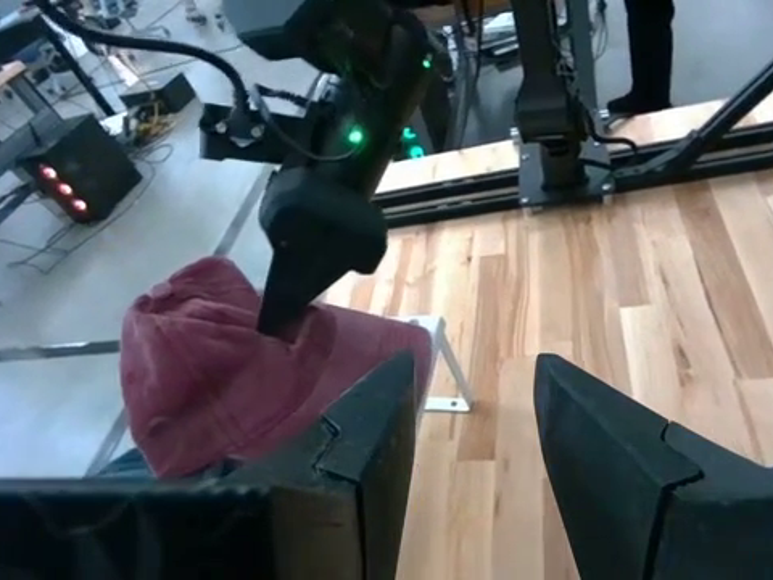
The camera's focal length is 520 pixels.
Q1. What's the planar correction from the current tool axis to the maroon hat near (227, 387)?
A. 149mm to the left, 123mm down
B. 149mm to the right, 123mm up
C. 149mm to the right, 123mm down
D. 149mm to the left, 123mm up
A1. A

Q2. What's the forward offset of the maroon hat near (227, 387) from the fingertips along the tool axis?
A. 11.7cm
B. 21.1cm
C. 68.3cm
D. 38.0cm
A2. B

